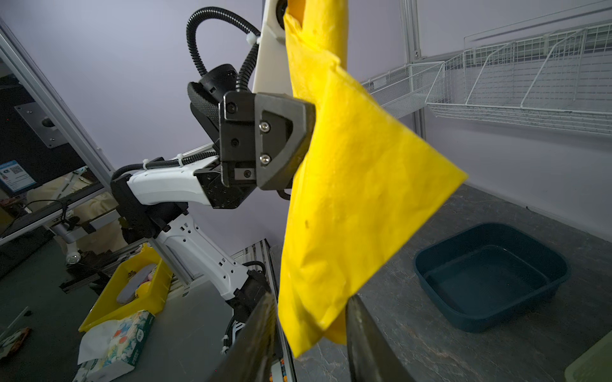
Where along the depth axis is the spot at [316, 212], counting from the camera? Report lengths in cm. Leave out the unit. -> 8.3
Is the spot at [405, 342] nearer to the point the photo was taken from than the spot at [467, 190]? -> yes
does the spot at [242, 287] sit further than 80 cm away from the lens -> no
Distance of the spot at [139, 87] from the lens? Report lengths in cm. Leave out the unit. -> 57.3
